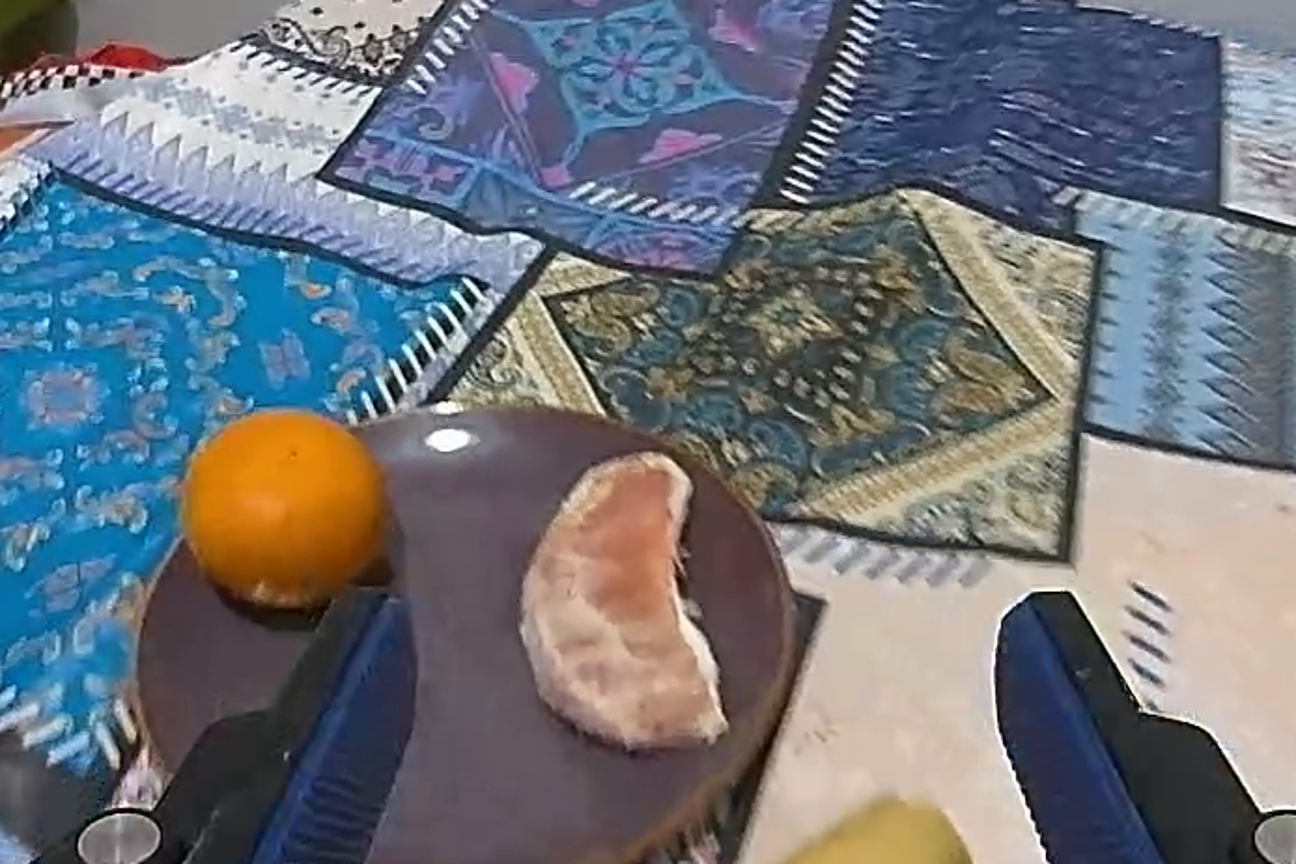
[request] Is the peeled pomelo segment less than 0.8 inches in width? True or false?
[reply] False
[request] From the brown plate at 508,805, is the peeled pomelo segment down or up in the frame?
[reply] up
